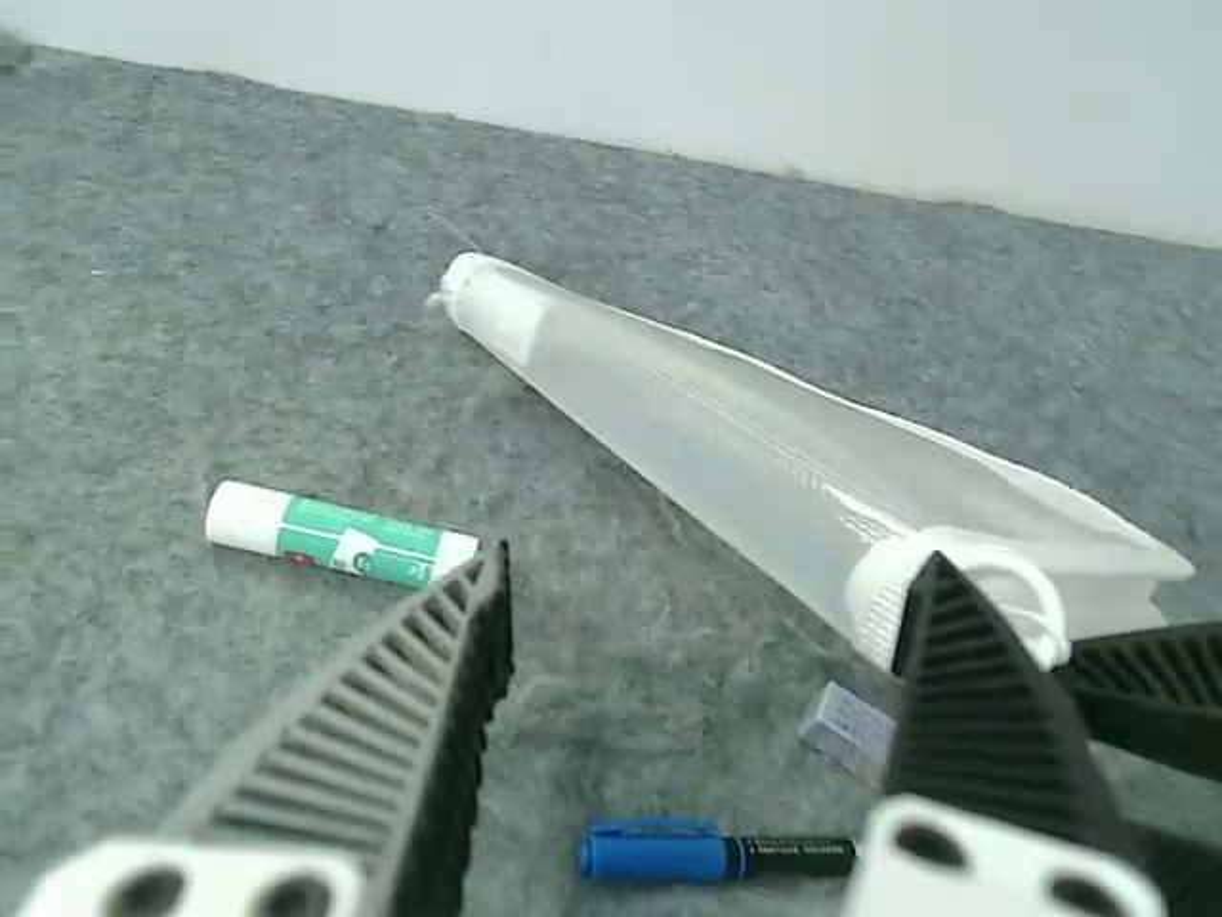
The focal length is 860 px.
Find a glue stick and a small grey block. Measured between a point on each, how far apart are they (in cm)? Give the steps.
Glue stick: pixel (340, 535), depth ~ 27.6 cm
Small grey block: pixel (844, 725), depth ~ 27.5 cm
Offset in the image plane ~ 17.2 cm
Depth offset = 27.6 - 27.5 = 0.1 cm
Straight-line distance = sqrt(offset in the image plane**2 + depth offset**2) = sqrt(17.2**2 + 0.1**2) = 17.2 cm
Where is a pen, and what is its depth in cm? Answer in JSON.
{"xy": [718, 853], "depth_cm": 24.7}
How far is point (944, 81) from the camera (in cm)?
45.6
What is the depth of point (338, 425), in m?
0.32
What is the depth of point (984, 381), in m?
0.40
